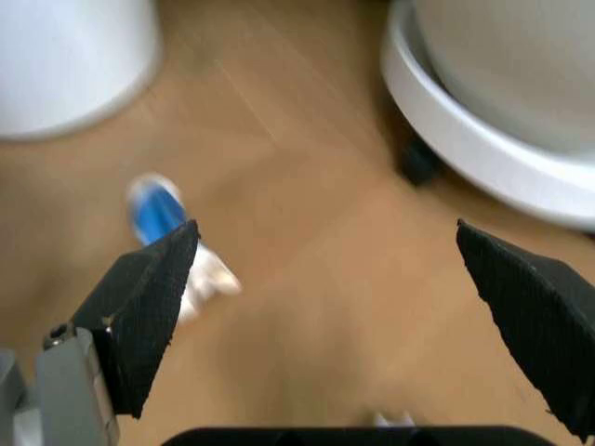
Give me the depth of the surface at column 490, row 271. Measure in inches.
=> Depth: 3.8 inches.
